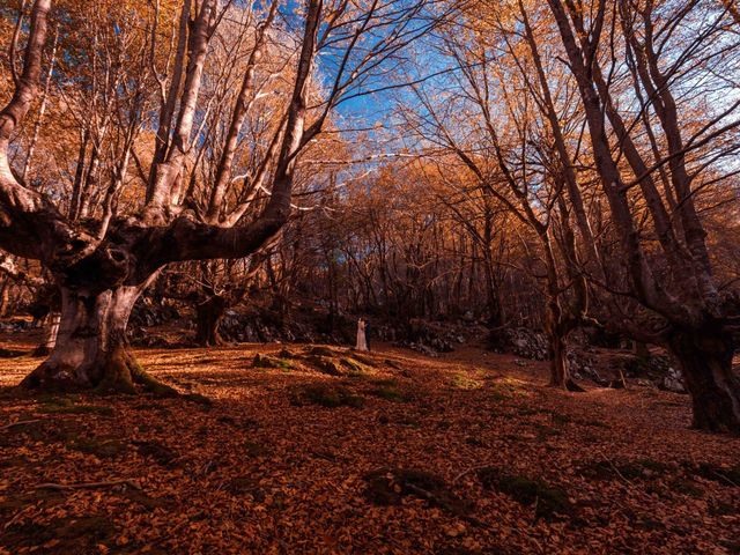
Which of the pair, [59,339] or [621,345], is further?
[621,345]

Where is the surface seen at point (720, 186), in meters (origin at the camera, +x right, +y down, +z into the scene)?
(9.66, -2.50, 9.72)

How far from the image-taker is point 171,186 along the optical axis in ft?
20.1

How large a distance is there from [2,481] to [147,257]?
3650 mm

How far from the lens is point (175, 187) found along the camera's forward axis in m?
6.25

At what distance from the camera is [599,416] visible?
20.3 ft

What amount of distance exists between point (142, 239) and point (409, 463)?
192 inches

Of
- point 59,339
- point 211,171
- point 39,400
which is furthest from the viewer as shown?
point 211,171

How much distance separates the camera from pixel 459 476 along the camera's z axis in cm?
304

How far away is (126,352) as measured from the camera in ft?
17.6

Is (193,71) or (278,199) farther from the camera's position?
(193,71)

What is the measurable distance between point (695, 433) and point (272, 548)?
6.56 meters

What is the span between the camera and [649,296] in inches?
212

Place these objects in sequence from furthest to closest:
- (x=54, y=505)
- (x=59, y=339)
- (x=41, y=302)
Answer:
(x=41, y=302) > (x=59, y=339) > (x=54, y=505)

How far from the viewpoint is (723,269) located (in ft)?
74.3

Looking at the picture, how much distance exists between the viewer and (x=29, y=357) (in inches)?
393

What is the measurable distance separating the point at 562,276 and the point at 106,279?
58.3 feet

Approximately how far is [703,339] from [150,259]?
8807 mm

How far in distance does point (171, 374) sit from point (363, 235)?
1779 centimetres

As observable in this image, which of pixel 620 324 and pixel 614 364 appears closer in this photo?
pixel 620 324

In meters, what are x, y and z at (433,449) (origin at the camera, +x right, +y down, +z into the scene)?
(0.66, 1.80, 3.71)

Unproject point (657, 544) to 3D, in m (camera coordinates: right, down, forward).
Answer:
(1.91, 1.77, 2.34)

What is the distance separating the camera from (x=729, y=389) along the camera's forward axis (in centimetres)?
557
